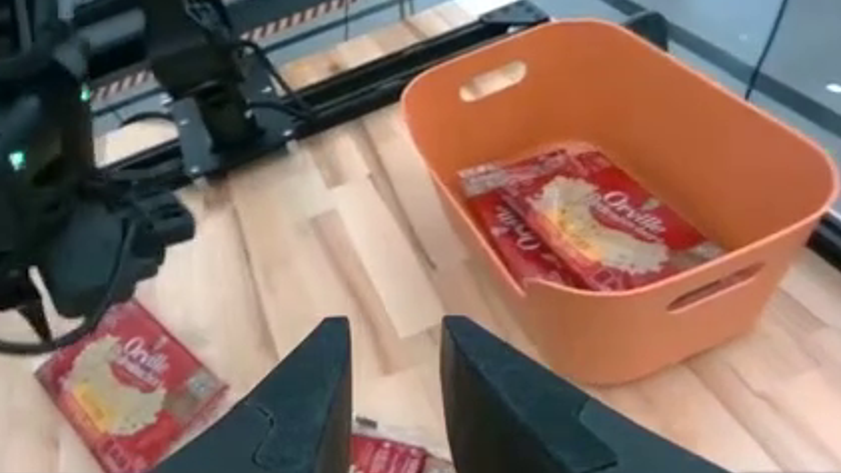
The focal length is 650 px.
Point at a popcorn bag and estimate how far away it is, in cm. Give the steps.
Location: (130, 386)
Edges: (80, 432), (176, 340)
Apparent span = √((176 − 80)² + (432 − 340)²) = 133 px
Actual span ≈ 9.9 cm
Depth = focal length × actual span ÷ apparent span = 650 × 9.9 ÷ 133 = 48.4 cm
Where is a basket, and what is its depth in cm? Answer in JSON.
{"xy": [570, 82], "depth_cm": 55.9}
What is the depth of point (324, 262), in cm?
57.5
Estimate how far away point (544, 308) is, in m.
0.377
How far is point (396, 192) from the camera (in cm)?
62.1
